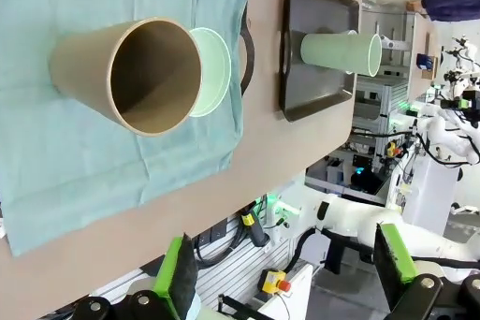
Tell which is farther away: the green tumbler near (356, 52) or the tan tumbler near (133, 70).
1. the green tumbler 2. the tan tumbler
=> 1. the green tumbler
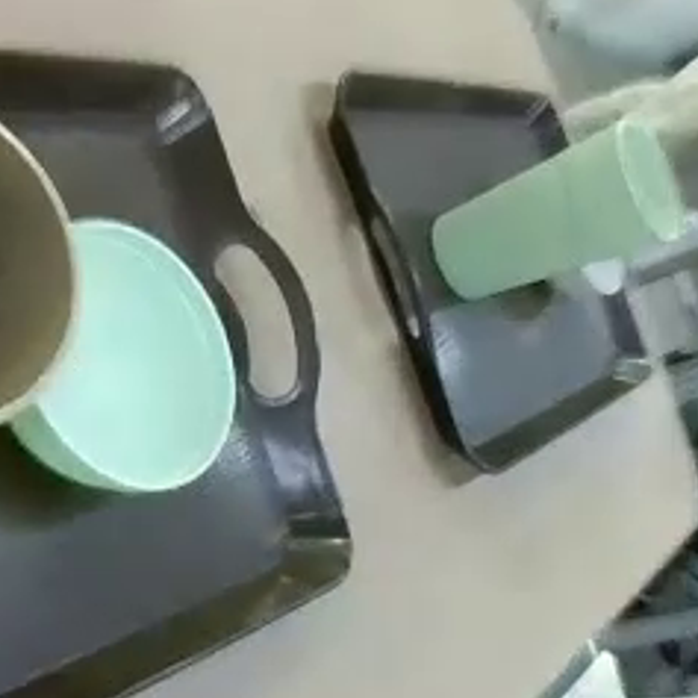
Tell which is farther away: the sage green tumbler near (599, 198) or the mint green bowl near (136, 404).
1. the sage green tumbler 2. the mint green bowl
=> 1. the sage green tumbler
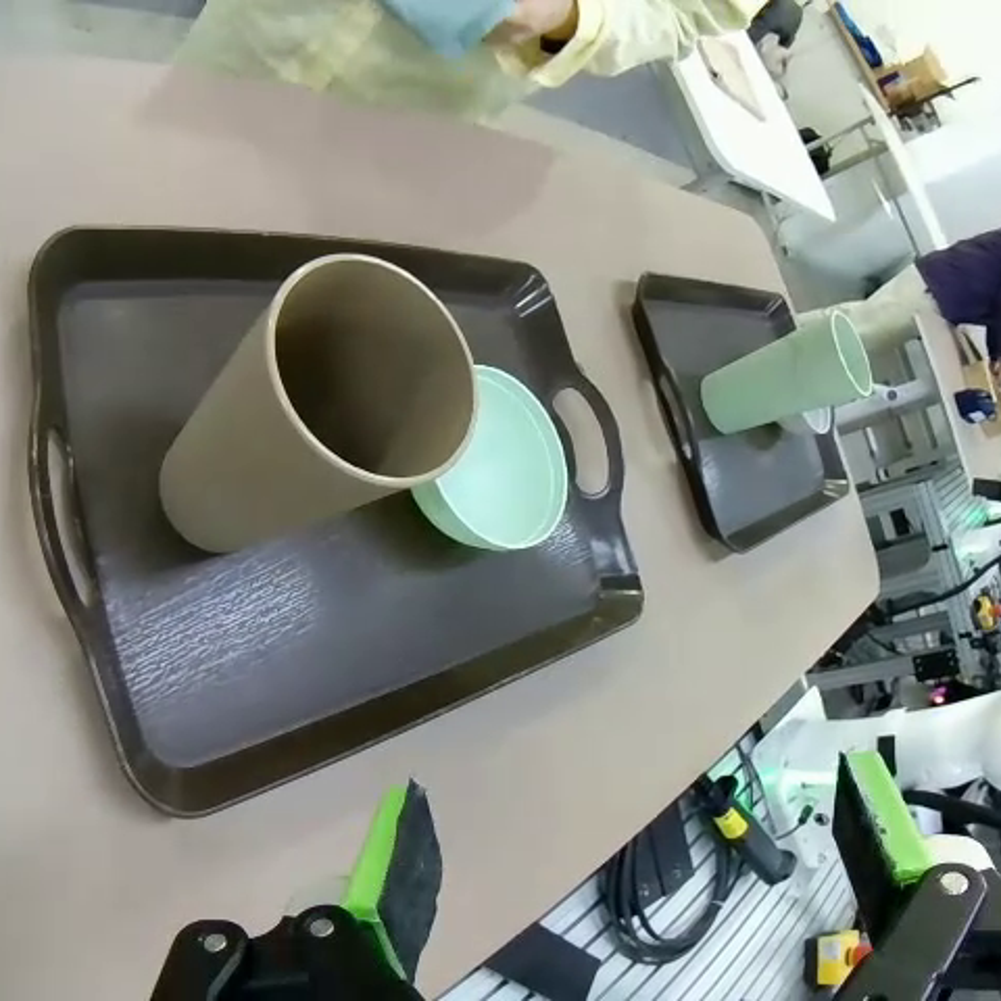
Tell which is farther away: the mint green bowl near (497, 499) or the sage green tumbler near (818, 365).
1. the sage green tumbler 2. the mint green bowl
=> 1. the sage green tumbler
